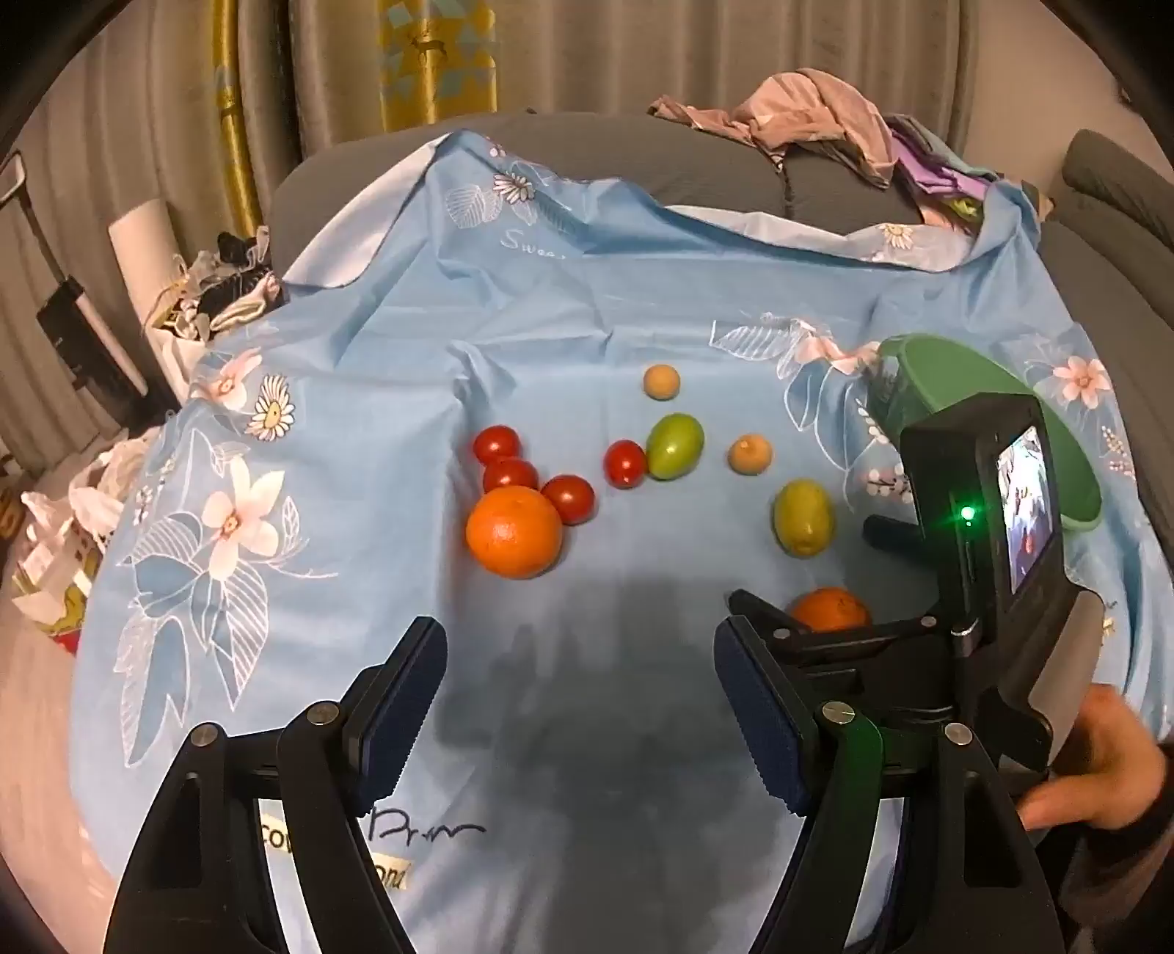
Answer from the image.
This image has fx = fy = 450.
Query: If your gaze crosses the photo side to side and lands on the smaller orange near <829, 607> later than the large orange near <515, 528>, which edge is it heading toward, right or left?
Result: Right
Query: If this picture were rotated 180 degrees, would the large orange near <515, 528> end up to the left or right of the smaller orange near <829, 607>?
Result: Right
